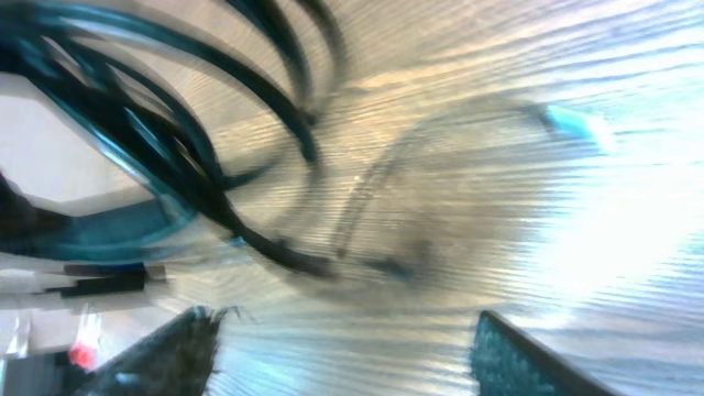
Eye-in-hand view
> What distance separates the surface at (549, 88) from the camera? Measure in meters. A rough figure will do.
0.20
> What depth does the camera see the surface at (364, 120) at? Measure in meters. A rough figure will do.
0.29
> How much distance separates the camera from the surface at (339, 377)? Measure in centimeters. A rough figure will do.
28
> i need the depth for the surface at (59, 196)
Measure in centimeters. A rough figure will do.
71
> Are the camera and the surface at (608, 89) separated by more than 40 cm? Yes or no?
no
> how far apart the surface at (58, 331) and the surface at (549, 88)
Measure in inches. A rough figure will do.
35
